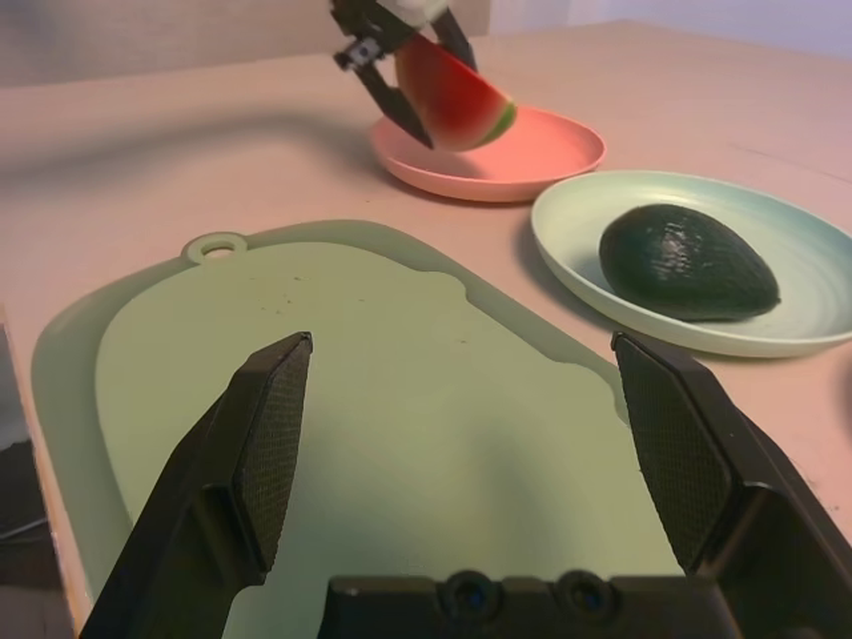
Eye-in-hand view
Question: Would the watermelon at x=462, y=112 go between two walls 30mm apart?
Answer: no

Question: Identify the one closer to the camera: the watermelon at x=462, y=112 or the pale pink plate at x=549, y=147. Reply in plain English.
Answer: the watermelon

Question: Checking: how far is the dark green avocado at x=672, y=260 from my camera right now (millimetres)? Reply in plain English.
Answer: Roughly 252mm from the viewpoint.

Question: So how long's the watermelon at x=462, y=112 (millimetres)? Reply in plain English.
Answer: I make the watermelon at x=462, y=112 about 90mm.

